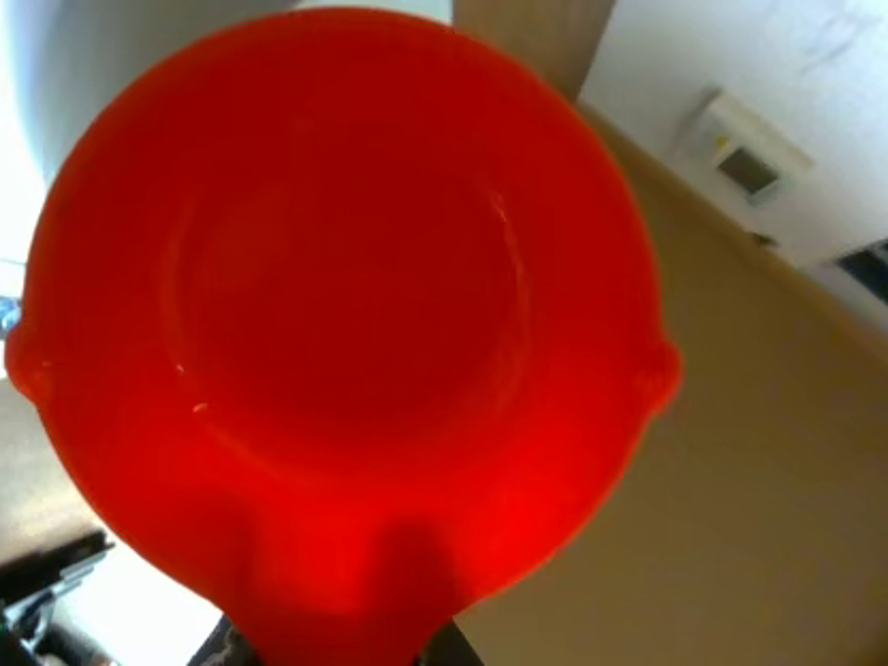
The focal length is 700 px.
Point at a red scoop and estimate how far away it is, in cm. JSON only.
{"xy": [342, 359], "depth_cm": 8.9}
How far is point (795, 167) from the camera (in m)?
0.736
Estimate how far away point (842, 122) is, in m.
0.625
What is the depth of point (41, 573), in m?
0.560
